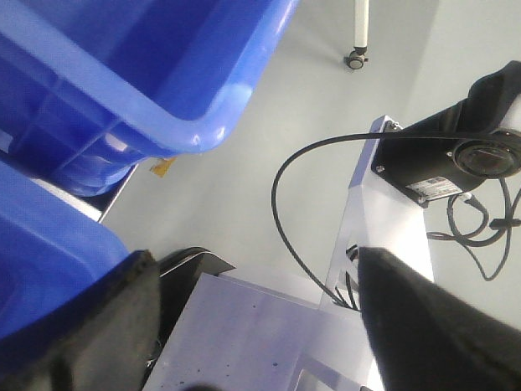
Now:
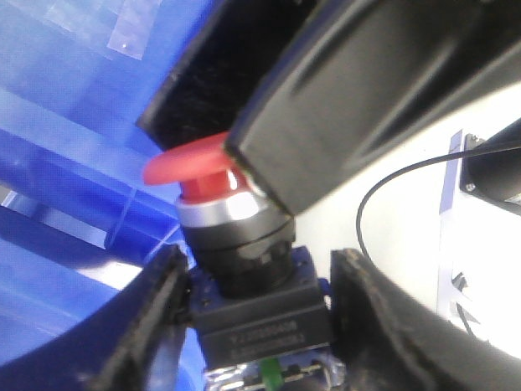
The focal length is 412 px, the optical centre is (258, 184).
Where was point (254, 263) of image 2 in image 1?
moved
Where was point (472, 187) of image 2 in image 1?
[382, 169]
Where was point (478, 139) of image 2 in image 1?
[396, 127]
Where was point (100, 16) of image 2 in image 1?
out of view
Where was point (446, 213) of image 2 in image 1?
[354, 189]
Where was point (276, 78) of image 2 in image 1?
out of view
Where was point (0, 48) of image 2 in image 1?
out of view
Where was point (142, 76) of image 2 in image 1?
out of view
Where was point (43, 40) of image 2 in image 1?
out of view
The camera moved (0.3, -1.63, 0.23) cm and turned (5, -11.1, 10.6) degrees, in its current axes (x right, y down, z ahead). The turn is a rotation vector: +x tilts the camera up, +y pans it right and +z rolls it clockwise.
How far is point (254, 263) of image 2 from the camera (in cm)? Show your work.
Same point in image 1: it moved, so can't triangulate
Depth ≈ 9.9 cm
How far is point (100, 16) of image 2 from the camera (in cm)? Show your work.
Same point in image 1: out of view, so can't triangulate
Depth ≈ 37.7 cm
